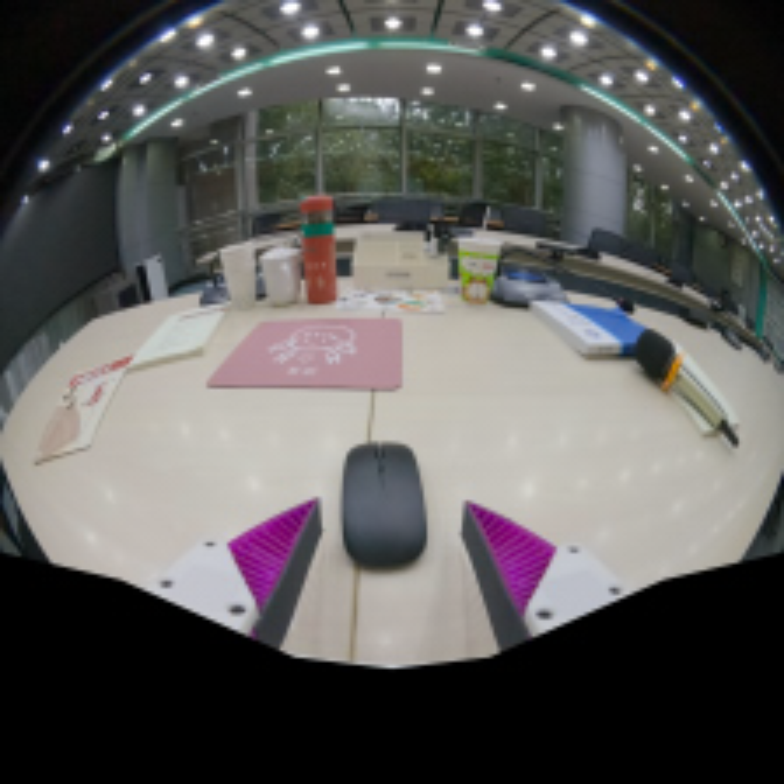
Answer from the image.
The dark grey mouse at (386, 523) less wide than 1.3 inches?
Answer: No
